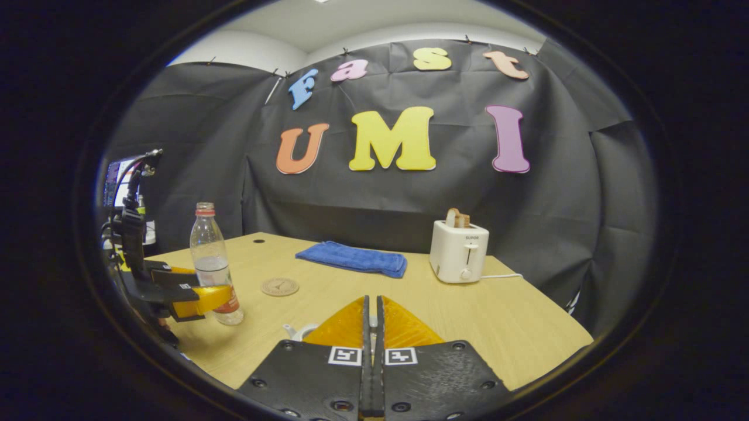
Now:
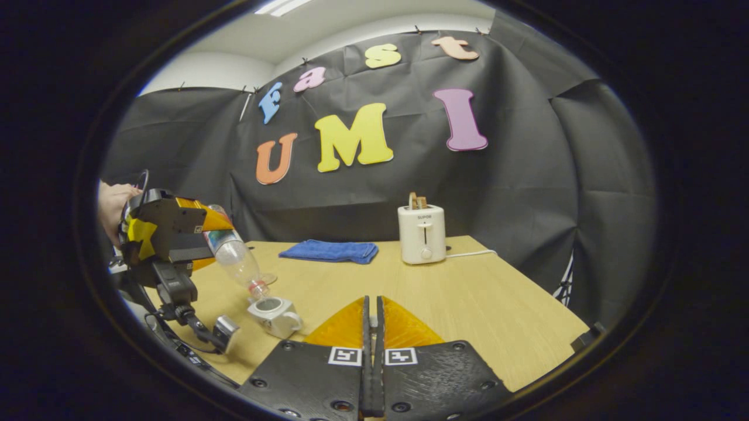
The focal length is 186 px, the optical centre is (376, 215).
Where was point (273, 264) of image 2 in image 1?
[289, 265]
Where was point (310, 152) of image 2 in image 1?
[342, 147]
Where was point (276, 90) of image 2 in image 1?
[310, 77]
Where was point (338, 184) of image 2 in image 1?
[370, 186]
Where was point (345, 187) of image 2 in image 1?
[377, 191]
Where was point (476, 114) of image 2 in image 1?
[523, 137]
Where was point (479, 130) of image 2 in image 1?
[524, 153]
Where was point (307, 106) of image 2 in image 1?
[344, 97]
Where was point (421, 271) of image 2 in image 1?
[456, 290]
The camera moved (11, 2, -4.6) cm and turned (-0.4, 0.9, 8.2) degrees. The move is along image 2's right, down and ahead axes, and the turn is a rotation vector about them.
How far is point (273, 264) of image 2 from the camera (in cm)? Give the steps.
Same point in image 1: (289, 265)
Lens distortion: too large to triangulate
Depth by eye ≈ 55.7 cm
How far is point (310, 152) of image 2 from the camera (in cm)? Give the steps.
Same point in image 1: (342, 147)
Lens distortion: too large to triangulate
Depth by eye ≈ 83.4 cm
